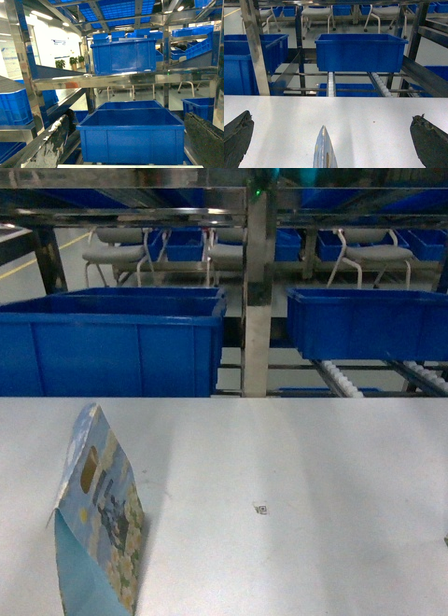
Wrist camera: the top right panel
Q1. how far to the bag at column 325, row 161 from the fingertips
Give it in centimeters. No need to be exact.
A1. My estimate: 20 cm.

